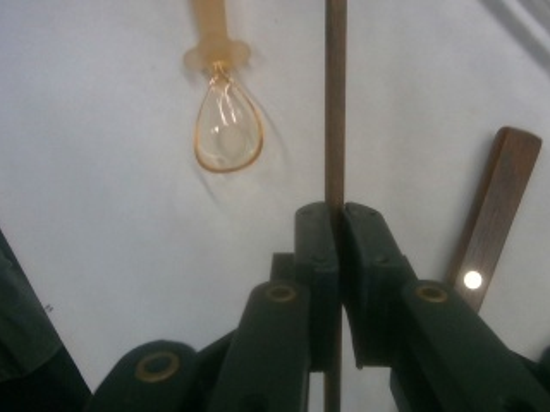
Operator: Distance from camera to the thin brown chopstick at 334,103: does it exceed 9 inches?
A) Yes
B) No
Robot: B)
Operator: what is distance of the spot at pixel 391,79 to the camera
A) 4.0 inches
B) 2.7 inches
C) 9.0 inches
D) 6.0 inches
Robot: D)
Operator: The spot at pixel 18,36 and the spot at pixel 507,102: which one is nearer to the camera?
A) the spot at pixel 507,102
B) the spot at pixel 18,36
Robot: A)
Operator: Now find how far the thin brown chopstick at 334,103 is from the spot at pixel 322,71.
A) 3.0 inches
B) 9.4 inches
C) 5.3 inches
D) 1.7 inches
Robot: A)
